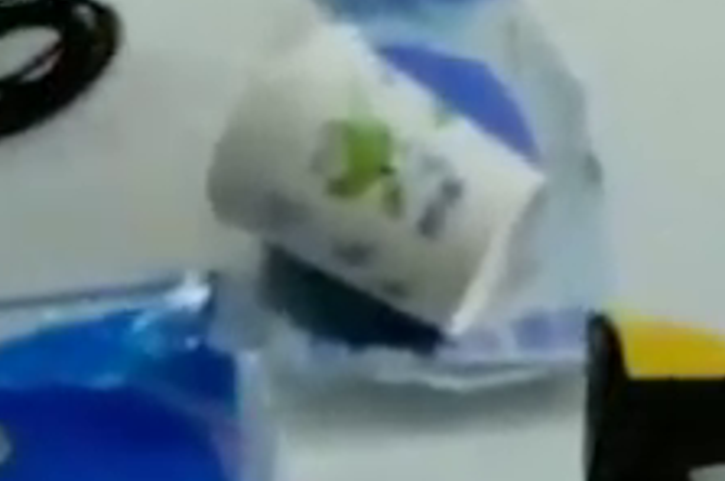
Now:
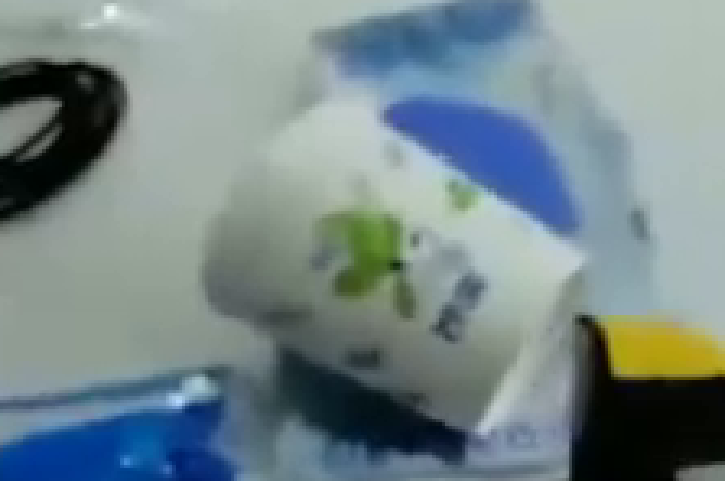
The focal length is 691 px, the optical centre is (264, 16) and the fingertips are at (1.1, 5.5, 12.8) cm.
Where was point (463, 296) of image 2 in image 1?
[442, 198]
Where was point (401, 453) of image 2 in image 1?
[381, 347]
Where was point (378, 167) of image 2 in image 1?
[370, 85]
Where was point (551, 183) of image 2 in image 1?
[514, 125]
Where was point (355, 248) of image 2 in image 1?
[350, 153]
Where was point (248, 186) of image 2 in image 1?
[251, 97]
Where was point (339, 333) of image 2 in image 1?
[330, 230]
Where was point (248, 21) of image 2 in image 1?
out of view
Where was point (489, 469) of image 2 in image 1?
[462, 366]
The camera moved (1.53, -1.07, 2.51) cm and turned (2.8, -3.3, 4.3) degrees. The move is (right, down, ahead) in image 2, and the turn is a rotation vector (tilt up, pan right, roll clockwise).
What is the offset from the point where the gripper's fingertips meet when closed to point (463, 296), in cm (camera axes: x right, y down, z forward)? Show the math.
Match in image 1: (442, 198)
Lens distortion: too large to triangulate
Depth by eye ~ 13.5 cm
Right of the camera ~ 4.3 cm
Down from the camera ~ 6.0 cm
Offset = (right, down, depth) - fingertips = (4.3, 6.0, 13.5) - (1.1, 5.5, 12.8) = (3.2, 0.5, 0.7) cm
Is that point where the fingertips would close? maybe
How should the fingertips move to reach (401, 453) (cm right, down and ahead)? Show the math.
Match in image 1: (381, 347)
Lens distortion: too large to triangulate
Depth by eye ~ 14.7 cm
Right of the camera ~ 3.5 cm
Down from the camera ~ 11.1 cm
Offset = (right, down, depth) - fingertips = (3.5, 11.1, 14.7) - (1.1, 5.5, 12.8) = (2.4, 5.6, 1.9) cm
Is that point where the fingertips would close? no
